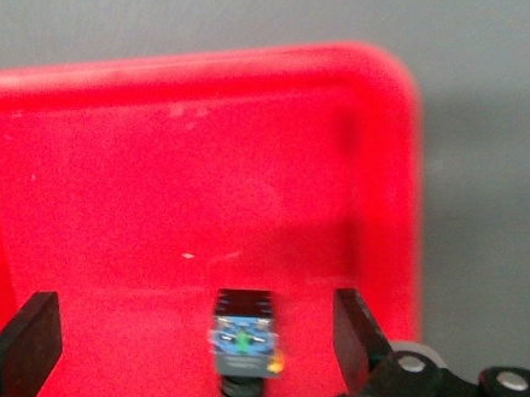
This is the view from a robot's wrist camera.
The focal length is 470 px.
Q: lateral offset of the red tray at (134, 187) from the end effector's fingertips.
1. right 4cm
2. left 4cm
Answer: 2
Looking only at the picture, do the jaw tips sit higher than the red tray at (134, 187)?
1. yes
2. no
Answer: 2
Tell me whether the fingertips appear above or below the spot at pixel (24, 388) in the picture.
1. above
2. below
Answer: 1
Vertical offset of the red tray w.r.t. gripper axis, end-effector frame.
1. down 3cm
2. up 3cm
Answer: 2
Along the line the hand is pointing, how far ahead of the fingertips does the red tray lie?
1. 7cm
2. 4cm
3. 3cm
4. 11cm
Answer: 4
